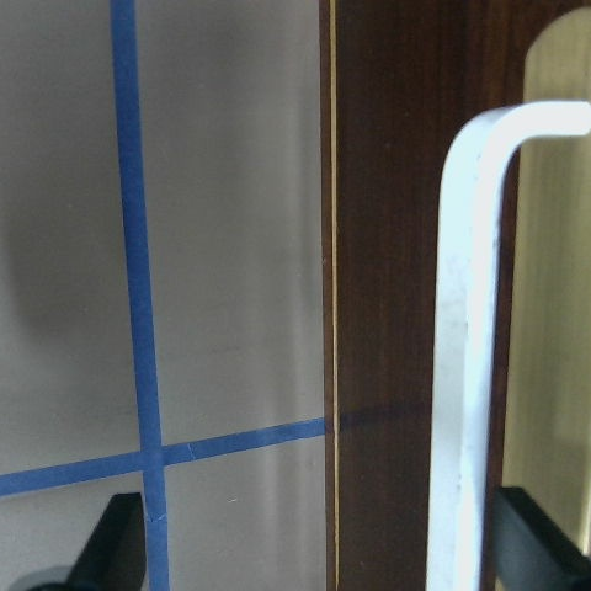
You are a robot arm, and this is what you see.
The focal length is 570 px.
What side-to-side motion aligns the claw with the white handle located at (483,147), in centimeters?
3 centimeters right
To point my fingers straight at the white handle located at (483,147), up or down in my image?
Up
